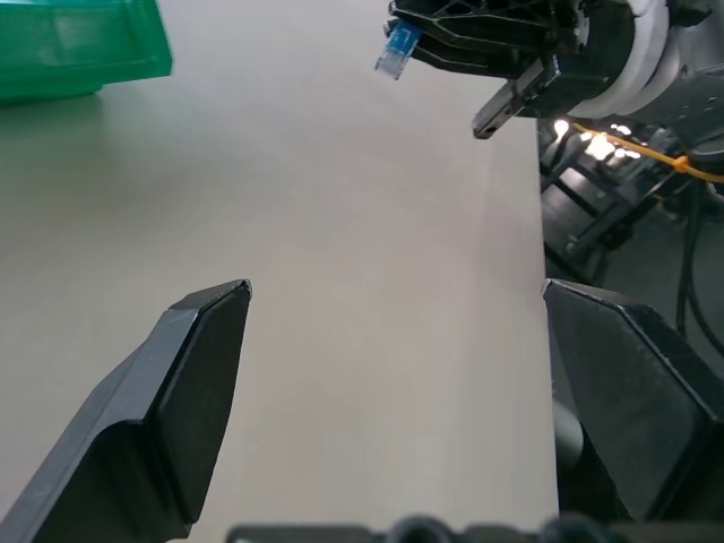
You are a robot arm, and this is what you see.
In this image, the spot at pixel [450, 238] is behind the spot at pixel [536, 427] by roughly 2.8 inches.
Seen from the camera, of the spot at pixel [619, 121] and the spot at pixel [632, 425] the further one is the spot at pixel [619, 121].
Looking through the camera, the spot at pixel [606, 88] is about 8.2 inches away.
The camera is separated from the spot at pixel [132, 373] by 2.6 inches.
